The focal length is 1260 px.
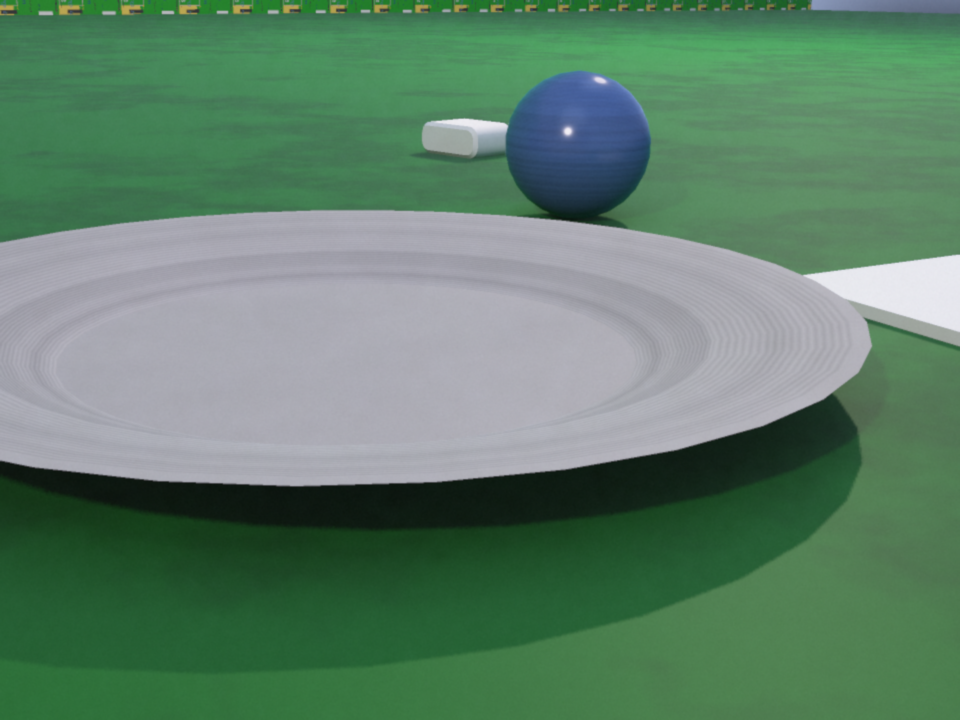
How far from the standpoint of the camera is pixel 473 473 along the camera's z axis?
173 mm

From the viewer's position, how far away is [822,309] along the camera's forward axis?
0.267 meters

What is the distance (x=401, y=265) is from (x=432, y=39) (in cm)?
159.9

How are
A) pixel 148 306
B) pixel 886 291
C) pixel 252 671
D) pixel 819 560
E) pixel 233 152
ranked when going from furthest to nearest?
pixel 233 152 > pixel 886 291 > pixel 148 306 > pixel 819 560 > pixel 252 671

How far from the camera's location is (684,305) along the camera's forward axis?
28.8 centimetres

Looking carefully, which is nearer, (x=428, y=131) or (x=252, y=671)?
(x=252, y=671)

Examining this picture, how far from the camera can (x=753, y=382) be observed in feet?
0.732

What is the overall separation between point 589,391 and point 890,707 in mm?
108

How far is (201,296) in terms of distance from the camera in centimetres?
31.4

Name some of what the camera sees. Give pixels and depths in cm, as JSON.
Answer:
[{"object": "ball", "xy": [577, 144], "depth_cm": 41.9}, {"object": "plug", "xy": [464, 138], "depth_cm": 59.7}]

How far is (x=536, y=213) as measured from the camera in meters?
0.459

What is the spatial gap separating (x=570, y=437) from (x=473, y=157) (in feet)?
1.370

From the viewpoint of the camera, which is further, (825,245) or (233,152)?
(233,152)

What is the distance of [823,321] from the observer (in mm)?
258

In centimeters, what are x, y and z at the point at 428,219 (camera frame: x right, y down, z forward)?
(-1.5, -4.0, 36.3)

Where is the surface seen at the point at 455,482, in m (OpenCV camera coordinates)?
(-0.004, 0.020, 0.210)

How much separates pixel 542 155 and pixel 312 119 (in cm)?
36.6

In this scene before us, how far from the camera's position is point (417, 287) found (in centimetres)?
32.7
